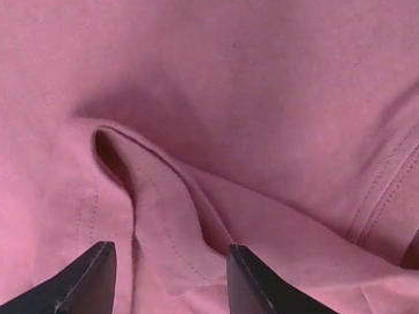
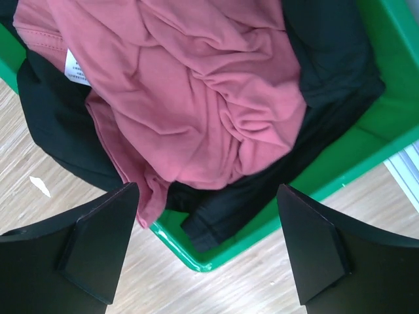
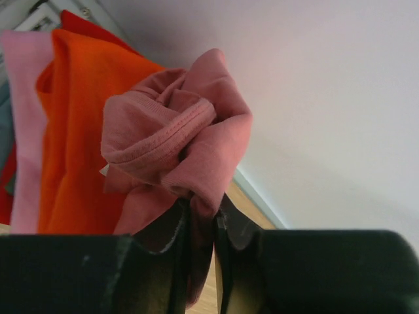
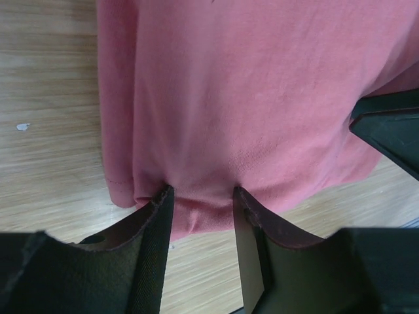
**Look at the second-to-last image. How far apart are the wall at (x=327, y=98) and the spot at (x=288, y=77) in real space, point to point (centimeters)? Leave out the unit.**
5.4

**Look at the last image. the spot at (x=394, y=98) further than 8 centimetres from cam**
Yep

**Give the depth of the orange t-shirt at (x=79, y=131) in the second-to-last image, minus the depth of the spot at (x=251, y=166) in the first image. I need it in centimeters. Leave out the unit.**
2.7

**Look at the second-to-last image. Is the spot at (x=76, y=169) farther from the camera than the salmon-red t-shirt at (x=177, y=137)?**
Yep

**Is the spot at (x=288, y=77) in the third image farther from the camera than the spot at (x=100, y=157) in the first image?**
Yep

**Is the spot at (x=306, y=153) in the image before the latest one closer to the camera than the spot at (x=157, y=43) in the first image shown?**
Nope

